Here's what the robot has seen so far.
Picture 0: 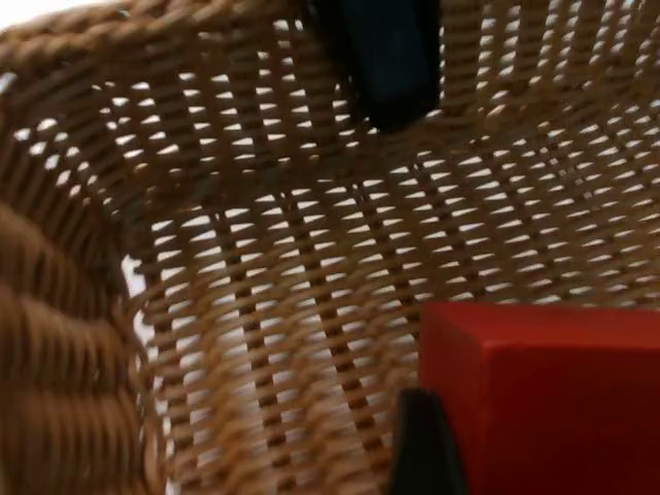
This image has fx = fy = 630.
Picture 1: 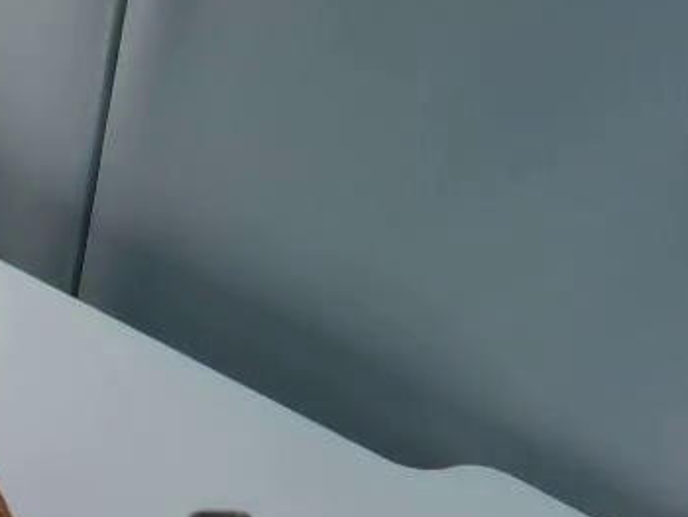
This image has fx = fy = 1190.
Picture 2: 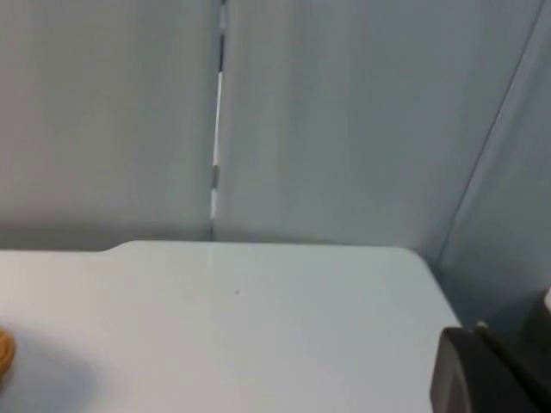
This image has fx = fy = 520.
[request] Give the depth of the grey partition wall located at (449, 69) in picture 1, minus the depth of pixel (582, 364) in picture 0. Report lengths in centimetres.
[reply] 46.0 cm
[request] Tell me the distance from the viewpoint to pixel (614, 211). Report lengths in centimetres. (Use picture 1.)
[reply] 56.8 cm
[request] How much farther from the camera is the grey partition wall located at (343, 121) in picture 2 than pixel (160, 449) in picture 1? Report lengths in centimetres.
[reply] 15.0 cm
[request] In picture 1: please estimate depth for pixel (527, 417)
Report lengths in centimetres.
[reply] 68.1 cm
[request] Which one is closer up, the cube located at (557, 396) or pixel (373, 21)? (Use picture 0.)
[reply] the cube located at (557, 396)
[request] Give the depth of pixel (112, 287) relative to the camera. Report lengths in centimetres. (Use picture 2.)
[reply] 74.9 cm
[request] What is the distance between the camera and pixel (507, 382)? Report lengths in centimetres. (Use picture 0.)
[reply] 9.2 cm
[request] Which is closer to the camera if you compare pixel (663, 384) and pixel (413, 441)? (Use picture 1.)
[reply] pixel (663, 384)
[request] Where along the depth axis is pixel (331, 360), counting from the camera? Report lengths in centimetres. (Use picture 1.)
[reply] 71.8 cm
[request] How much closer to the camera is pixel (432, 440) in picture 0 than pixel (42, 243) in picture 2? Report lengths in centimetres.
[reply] 76.8 cm
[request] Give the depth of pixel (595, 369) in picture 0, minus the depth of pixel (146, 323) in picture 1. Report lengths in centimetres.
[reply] -67.3 cm
